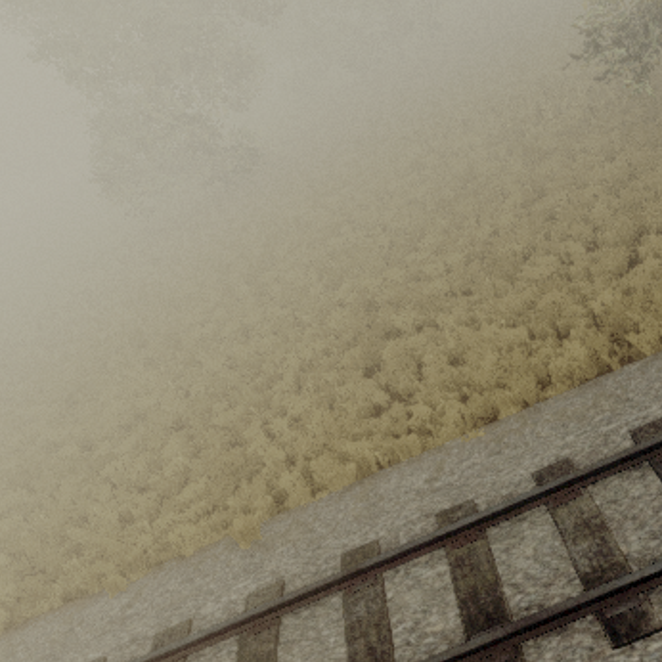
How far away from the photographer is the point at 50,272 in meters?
34.9

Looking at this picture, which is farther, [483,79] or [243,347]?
[483,79]

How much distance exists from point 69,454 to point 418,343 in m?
8.57

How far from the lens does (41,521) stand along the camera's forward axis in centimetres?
1362

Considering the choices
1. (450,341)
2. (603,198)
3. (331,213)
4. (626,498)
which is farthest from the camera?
(331,213)

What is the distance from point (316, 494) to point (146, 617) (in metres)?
2.91

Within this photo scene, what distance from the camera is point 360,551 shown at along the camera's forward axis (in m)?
8.20

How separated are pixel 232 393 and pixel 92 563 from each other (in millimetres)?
4262

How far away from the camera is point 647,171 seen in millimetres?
13807

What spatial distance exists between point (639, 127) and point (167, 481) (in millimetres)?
14671

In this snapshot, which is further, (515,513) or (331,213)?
(331,213)

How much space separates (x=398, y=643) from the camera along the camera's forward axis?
691cm

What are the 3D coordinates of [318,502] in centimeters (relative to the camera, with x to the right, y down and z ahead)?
(-13, 269, 989)

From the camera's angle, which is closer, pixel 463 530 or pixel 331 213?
pixel 463 530

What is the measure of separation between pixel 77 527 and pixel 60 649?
3.08m

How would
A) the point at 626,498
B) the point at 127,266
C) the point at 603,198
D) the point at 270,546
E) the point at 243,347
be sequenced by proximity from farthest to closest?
1. the point at 127,266
2. the point at 243,347
3. the point at 603,198
4. the point at 270,546
5. the point at 626,498

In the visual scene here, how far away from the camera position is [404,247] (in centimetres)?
1700

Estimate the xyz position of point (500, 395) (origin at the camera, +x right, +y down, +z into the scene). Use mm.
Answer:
(2824, 1054, 9806)

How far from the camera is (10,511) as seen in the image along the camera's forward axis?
15013 mm

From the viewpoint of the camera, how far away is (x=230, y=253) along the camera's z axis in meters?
23.0

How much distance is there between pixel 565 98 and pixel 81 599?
20.2 m

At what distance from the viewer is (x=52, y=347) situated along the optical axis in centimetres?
2378
